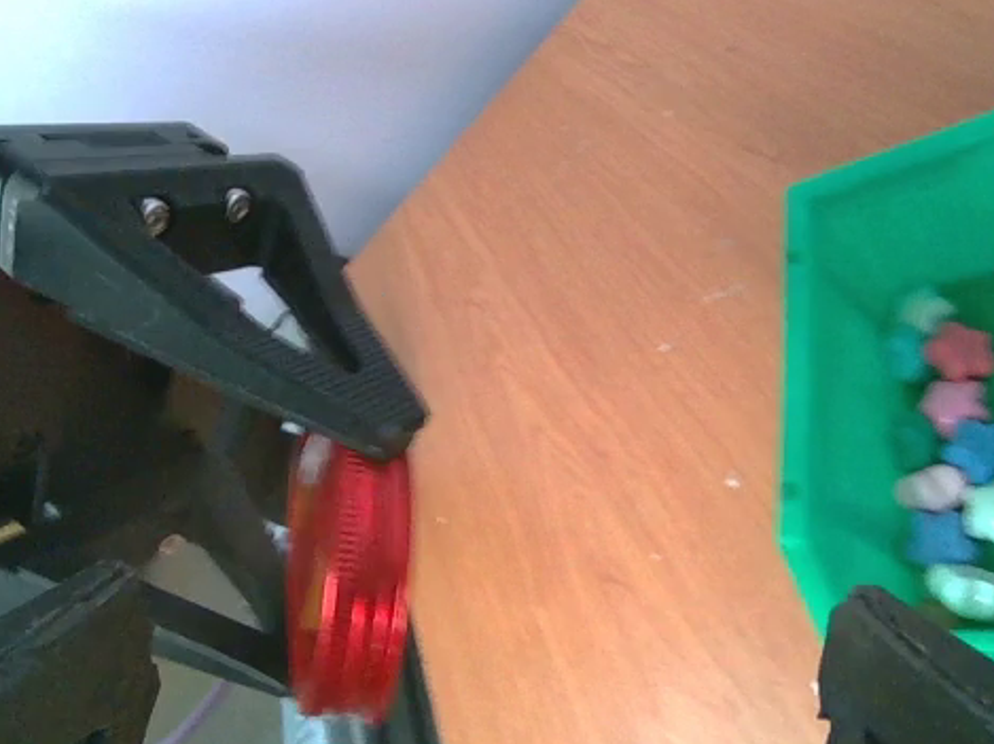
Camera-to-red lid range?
14.3 centimeters

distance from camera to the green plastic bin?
29.8 centimeters

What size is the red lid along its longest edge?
4.4 centimeters

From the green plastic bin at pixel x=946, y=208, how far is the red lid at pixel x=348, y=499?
25.6 centimeters

